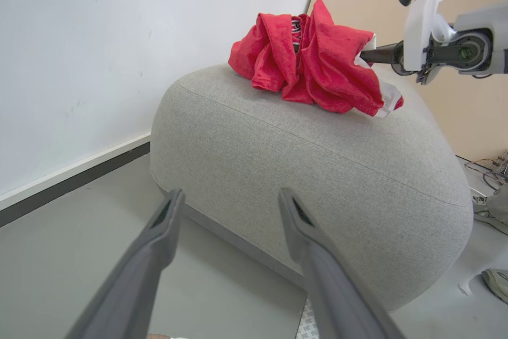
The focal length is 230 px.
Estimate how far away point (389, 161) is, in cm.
31.6
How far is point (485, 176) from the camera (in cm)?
114.0
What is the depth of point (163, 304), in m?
0.42
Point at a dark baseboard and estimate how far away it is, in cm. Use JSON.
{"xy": [39, 196], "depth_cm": 51.2}
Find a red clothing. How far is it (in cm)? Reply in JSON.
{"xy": [315, 61], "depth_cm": 33.6}
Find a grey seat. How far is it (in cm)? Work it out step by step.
Location: (301, 176)
Endpoints: (153, 122), (472, 214)
Apparent size = sqrt((472 - 153)^2 + (214 - 122)^2) = 332 px
True size: about 52.0 cm
Distance = focal length * true size / apparent size = 230 * 52.0 / 332 = 36.0 cm
